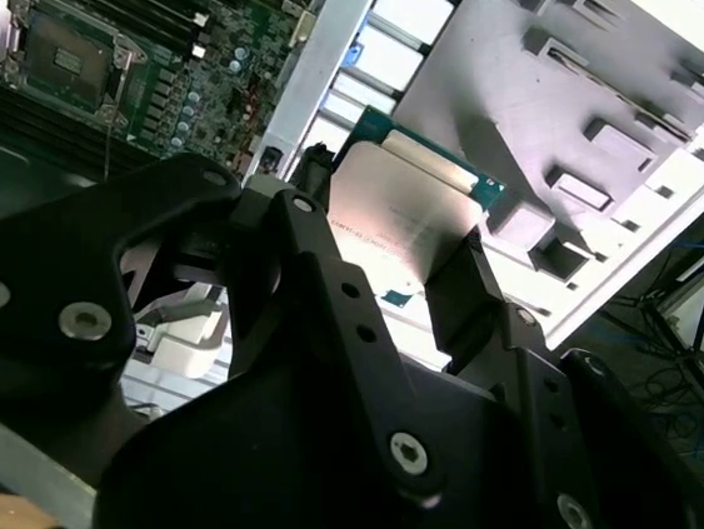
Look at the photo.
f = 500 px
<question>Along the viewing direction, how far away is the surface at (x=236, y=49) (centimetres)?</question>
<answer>around 33.6cm</answer>
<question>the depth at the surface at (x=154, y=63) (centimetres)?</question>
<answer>around 34.7cm</answer>
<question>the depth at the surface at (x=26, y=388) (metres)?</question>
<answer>around 0.060m</answer>
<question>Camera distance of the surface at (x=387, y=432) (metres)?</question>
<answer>around 0.066m</answer>
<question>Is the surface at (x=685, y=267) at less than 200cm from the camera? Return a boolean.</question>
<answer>true</answer>
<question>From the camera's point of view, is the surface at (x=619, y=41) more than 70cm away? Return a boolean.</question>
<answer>false</answer>
